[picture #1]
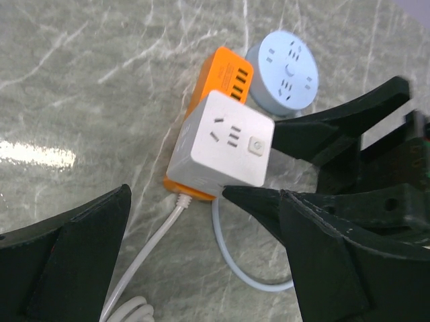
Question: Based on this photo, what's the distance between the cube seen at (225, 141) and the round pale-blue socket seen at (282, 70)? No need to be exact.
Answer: The distance is about 0.18 meters.

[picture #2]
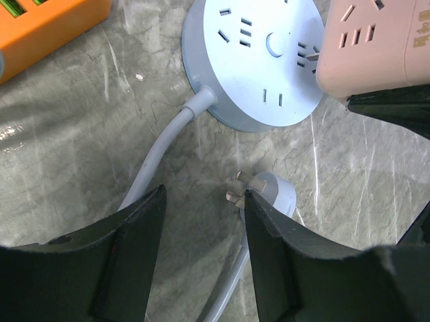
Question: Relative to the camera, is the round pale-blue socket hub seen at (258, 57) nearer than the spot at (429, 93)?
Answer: No.

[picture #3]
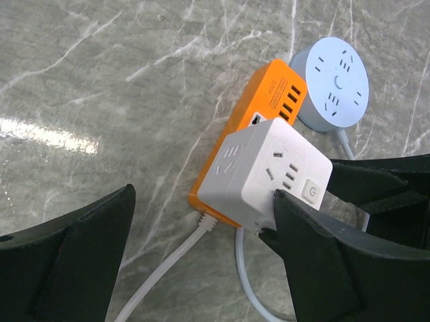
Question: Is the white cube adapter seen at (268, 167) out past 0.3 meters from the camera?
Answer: No.

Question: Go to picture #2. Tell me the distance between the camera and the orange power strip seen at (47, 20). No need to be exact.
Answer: 0.10 meters.

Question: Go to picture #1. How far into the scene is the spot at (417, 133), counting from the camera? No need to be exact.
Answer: Approximately 0.16 meters.

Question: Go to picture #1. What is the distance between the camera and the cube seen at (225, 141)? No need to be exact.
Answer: I'd estimate 0.19 meters.

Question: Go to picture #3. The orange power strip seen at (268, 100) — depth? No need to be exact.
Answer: Roughly 0.24 meters from the viewpoint.

